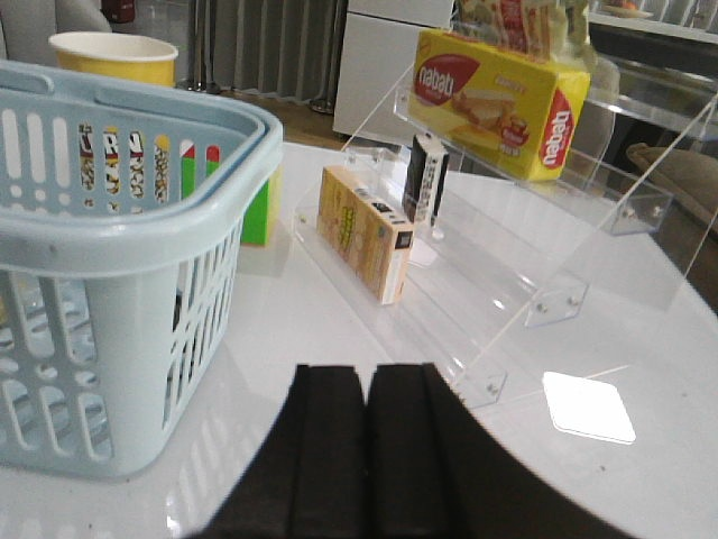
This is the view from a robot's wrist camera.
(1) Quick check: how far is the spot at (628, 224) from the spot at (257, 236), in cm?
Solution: The distance is about 35.7 cm.
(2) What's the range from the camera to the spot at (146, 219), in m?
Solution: The spot at (146, 219) sits about 0.224 m away.
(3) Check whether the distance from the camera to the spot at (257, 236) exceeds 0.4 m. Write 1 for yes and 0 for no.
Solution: 1
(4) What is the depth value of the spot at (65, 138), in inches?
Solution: About 16.5 in.
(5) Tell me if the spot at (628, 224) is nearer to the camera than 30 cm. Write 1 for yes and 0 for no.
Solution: 0
